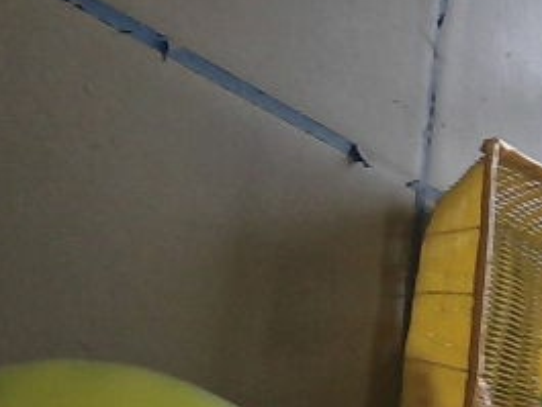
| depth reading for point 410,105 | 24.4in. |
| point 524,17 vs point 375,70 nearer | Point 375,70. |
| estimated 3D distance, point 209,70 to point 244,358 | 6.0in. |
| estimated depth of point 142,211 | 18.2in. |
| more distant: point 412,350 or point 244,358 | Point 412,350. |
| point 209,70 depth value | 19.6in. |
